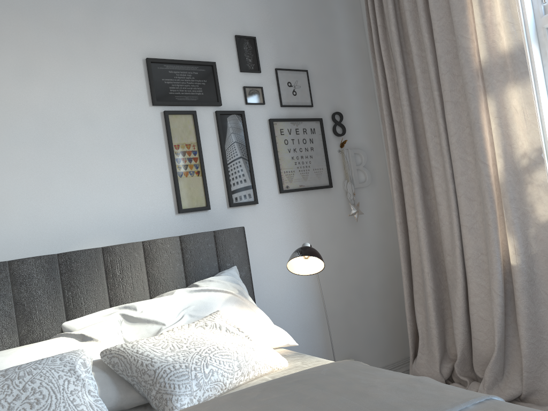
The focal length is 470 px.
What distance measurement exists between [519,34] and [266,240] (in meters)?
1.51

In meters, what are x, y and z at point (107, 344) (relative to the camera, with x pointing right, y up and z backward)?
(-0.56, -0.44, -1.59)

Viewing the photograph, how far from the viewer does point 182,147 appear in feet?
7.65

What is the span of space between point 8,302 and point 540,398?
2.27 meters

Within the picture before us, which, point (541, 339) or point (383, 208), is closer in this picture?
point (541, 339)

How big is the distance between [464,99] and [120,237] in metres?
1.74

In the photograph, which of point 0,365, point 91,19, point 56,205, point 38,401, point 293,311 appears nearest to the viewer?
point 38,401

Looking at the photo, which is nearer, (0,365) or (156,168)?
(0,365)

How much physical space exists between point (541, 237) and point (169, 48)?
76.5 inches

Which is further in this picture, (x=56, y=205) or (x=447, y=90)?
(x=447, y=90)

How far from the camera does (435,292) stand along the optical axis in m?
2.45

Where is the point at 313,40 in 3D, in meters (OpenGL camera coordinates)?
(0.24, 1.04, -2.85)

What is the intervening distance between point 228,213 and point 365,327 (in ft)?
3.65

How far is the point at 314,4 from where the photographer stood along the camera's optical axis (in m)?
2.88

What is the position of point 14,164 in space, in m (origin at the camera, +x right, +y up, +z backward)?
(-1.07, 0.20, -1.95)

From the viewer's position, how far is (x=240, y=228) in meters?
2.28

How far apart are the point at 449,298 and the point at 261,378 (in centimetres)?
133

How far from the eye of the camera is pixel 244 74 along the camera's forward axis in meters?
2.57

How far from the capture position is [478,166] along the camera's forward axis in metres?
2.18

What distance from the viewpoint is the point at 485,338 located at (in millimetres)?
2263

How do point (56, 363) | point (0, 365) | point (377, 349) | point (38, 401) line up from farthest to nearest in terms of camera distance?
point (377, 349) > point (0, 365) > point (56, 363) > point (38, 401)

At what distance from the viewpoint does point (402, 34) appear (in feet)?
8.49

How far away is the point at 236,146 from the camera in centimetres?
249
